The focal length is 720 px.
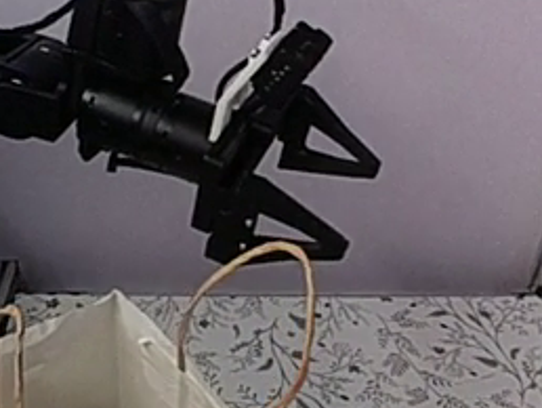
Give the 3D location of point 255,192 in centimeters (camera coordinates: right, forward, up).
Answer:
(-0.9, 43.0, 0.7)

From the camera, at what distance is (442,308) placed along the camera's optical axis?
0.894 m

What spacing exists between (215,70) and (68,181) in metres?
0.227

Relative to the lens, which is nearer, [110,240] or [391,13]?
[391,13]

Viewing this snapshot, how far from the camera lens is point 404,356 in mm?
807

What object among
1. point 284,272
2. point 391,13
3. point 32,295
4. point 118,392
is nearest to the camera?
point 118,392

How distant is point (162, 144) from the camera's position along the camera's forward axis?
18.58 inches

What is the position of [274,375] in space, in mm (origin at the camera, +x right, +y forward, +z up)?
(5, 762, -184)

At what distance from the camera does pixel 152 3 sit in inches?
17.17

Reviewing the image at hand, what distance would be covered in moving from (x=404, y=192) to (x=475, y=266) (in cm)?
17.0

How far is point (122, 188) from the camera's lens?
33.64 inches

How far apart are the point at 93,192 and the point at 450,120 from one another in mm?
444

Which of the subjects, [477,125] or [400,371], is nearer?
[400,371]

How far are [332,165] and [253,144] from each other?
0.082m

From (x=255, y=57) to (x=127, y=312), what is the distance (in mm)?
172

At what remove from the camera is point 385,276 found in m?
0.964

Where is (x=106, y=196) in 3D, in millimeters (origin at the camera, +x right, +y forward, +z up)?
(-201, 858, 10)

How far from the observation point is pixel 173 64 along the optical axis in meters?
0.467

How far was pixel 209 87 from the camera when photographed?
799 mm

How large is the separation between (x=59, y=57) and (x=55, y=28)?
0.221m

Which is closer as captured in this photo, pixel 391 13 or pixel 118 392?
pixel 118 392

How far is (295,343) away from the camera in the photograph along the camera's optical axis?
0.808m

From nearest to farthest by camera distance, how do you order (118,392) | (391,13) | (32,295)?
(118,392), (391,13), (32,295)
